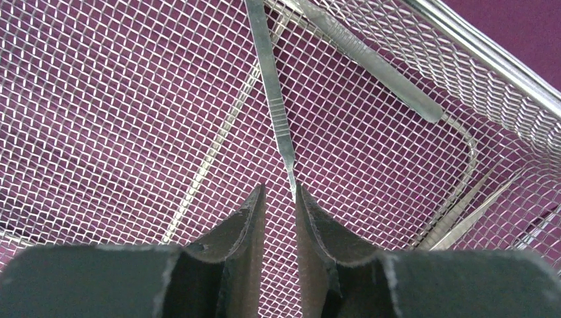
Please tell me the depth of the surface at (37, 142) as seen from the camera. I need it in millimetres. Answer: about 172 mm
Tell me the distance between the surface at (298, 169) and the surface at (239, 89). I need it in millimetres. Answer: about 60 mm
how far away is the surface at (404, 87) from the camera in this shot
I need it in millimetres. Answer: about 162 mm
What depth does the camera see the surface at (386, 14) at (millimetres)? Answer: about 117 mm
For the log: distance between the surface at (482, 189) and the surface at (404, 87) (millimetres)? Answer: about 90 mm
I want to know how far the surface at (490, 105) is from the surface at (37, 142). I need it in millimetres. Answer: about 258 mm
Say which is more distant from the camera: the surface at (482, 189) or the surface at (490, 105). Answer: the surface at (482, 189)
